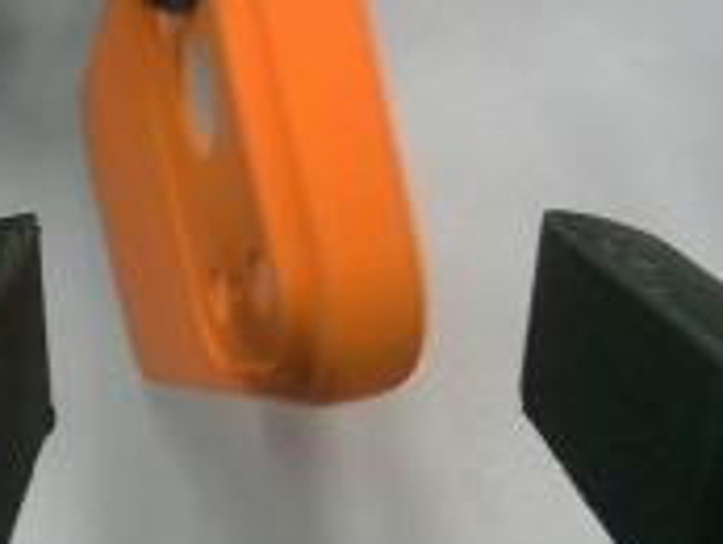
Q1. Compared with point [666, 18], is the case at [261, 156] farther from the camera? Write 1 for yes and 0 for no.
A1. 0

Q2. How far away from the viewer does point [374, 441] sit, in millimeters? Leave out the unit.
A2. 243

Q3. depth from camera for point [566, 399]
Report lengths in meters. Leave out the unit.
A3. 0.104

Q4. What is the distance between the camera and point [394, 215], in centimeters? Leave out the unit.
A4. 9.4

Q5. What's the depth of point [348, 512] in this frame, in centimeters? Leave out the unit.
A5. 23.4

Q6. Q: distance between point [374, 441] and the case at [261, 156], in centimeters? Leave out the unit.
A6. 16.2

